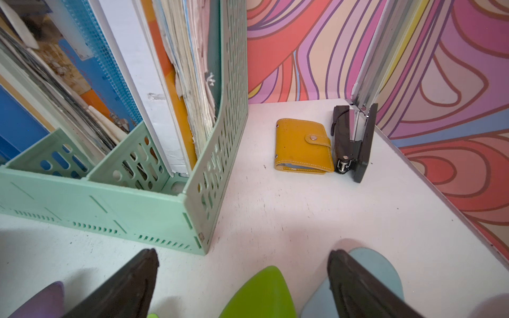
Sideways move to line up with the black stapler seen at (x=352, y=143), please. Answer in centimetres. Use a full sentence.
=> With respect to the gripper tips, the lateral displacement of the black stapler seen at (x=352, y=143) is 16.3 cm to the right.
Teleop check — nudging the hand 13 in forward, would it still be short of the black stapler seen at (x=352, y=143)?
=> No
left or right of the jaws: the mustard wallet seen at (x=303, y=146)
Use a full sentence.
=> The side of the gripper that the mustard wallet seen at (x=303, y=146) is on is the right.
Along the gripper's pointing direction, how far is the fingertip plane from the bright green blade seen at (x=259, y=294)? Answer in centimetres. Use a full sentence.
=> Along where the gripper points, the separation between its tips and the bright green blade seen at (x=259, y=294) is 2.5 cm.
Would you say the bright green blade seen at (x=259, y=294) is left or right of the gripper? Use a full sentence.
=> The side of the gripper that the bright green blade seen at (x=259, y=294) is on is the right.
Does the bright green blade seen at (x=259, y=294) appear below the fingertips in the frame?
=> Yes.
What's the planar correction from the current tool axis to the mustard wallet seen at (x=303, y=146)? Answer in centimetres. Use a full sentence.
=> Aligning the claw with the mustard wallet seen at (x=303, y=146) in the gripper's own frame takes 8.8 cm to the right and 2.2 cm down.
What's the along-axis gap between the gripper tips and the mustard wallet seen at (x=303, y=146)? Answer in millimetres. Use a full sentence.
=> In the pointing direction, the distance still to close between the jaws and the mustard wallet seen at (x=303, y=146) is 199 mm.
